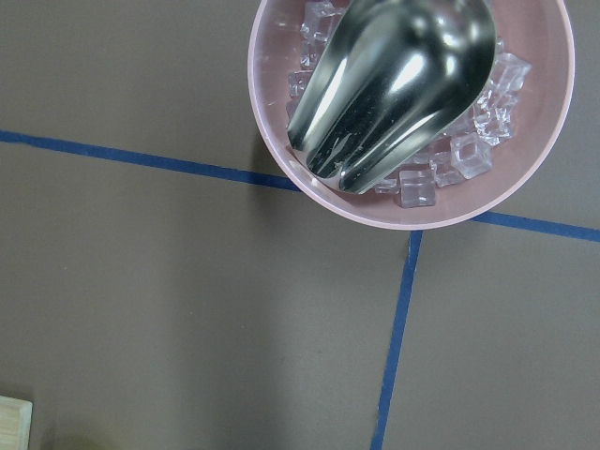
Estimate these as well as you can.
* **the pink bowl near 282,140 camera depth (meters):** 0.296
